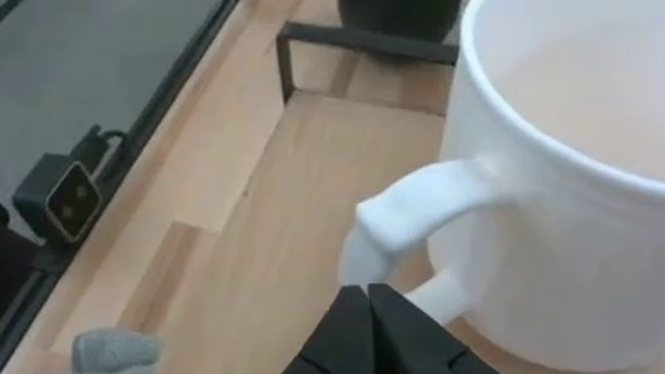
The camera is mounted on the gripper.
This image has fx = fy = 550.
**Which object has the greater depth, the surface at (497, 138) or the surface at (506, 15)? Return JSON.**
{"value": "surface at (506, 15)"}

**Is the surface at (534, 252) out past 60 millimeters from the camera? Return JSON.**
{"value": true}

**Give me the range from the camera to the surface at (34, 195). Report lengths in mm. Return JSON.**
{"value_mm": 334}

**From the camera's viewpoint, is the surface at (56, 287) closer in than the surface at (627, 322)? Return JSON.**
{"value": false}

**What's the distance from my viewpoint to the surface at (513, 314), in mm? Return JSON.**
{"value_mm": 146}

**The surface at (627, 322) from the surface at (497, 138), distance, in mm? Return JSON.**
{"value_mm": 58}

